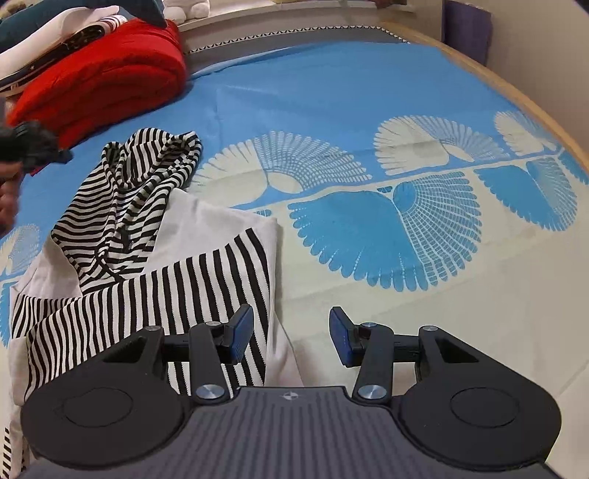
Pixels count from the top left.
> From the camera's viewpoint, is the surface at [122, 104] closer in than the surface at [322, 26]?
yes
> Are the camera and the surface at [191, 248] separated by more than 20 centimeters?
yes
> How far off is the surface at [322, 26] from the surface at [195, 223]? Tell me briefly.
~95.5 centimeters
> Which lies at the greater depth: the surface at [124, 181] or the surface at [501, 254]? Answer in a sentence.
That's the surface at [124, 181].
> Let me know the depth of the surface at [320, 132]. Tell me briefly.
Depth: 40.7 centimeters.
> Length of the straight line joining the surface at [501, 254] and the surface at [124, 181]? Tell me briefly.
Around 56.2 centimeters, point to point.
